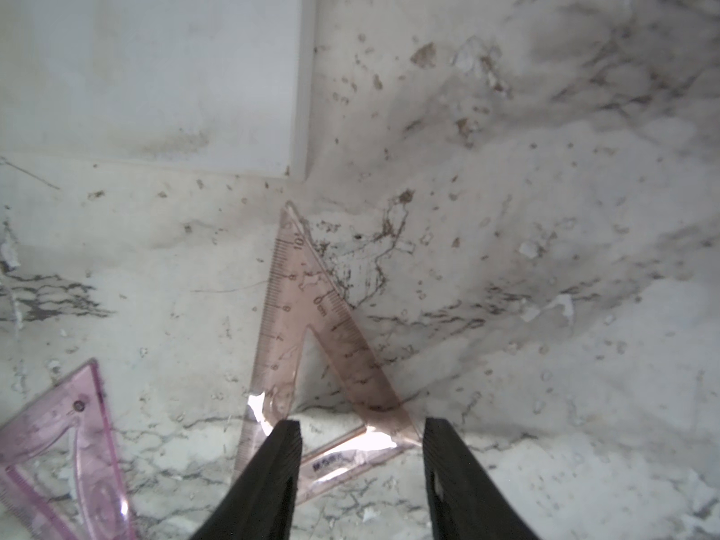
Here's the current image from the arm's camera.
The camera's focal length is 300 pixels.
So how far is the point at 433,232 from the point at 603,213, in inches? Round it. 2 inches
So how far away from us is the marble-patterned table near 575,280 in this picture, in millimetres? 94 millimetres
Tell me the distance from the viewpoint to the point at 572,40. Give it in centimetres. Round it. 8 centimetres
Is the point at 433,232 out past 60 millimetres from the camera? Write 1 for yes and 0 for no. 1
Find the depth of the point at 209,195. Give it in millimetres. 94 millimetres
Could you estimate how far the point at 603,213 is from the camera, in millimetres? 90 millimetres
